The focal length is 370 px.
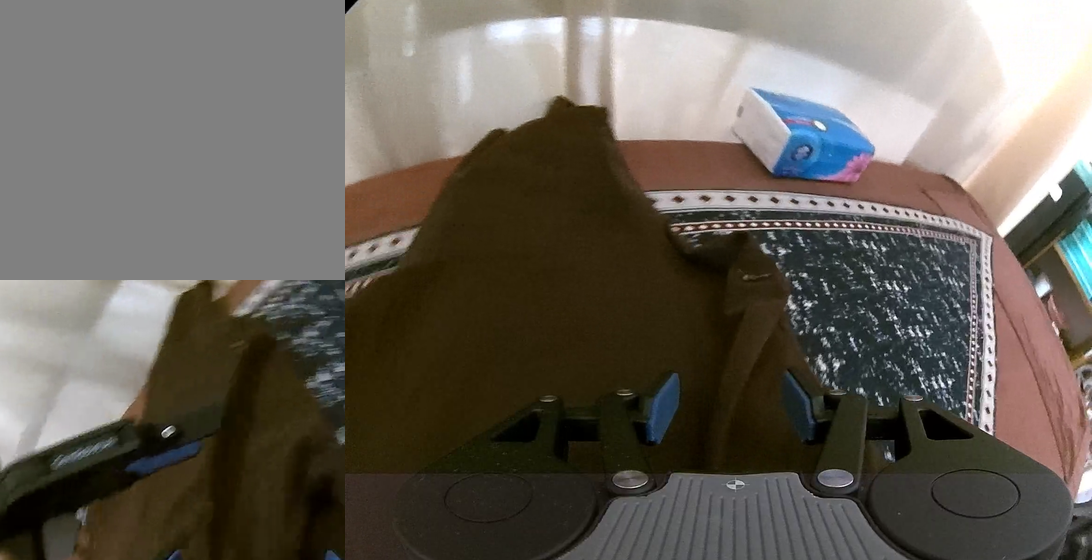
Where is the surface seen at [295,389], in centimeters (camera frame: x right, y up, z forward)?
(7.7, 2.1, 22.5)

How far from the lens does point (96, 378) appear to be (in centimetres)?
53.0

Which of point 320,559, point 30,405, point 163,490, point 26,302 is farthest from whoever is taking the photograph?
point 30,405

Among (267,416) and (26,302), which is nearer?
(267,416)

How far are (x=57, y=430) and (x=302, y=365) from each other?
0.49 meters

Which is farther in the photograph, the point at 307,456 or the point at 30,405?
the point at 30,405

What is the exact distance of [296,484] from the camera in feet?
0.62

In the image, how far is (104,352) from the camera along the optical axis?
49.5 centimetres

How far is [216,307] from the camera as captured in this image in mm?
398

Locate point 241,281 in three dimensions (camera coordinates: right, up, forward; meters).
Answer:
(0.070, 0.157, 0.390)

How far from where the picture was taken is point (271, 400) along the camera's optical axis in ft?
0.79

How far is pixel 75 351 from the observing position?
0.49 meters

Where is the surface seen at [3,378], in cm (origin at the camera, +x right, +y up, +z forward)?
(-26.8, 7.1, 53.7)

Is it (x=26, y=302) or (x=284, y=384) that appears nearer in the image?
(x=284, y=384)

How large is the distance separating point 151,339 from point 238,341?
0.627 feet

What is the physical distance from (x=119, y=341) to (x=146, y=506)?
23.3cm

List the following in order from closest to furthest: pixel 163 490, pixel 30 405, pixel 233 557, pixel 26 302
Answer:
1. pixel 233 557
2. pixel 163 490
3. pixel 26 302
4. pixel 30 405

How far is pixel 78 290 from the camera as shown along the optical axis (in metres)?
0.43

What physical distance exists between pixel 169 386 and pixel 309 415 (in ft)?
0.70

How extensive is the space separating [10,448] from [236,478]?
1.815 ft

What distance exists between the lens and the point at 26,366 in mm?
519

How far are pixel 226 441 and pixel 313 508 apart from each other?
0.10m

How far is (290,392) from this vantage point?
0.744 feet
